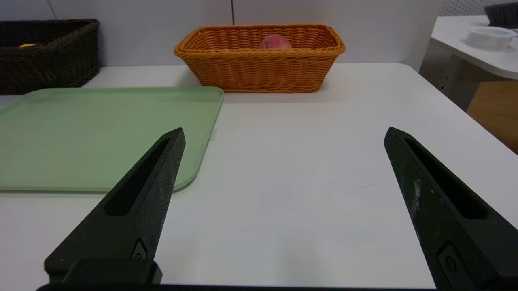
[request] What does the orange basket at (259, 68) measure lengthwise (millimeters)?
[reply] 260 mm, roughly.
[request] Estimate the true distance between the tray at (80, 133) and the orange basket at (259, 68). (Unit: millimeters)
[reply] Close to 298 mm.
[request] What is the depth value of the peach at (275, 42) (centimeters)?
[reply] I'd estimate 49.8 cm.
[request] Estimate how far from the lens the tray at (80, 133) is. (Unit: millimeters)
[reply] I'd say 395 mm.
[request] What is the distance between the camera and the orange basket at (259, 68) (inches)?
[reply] 17.6 in, roughly.
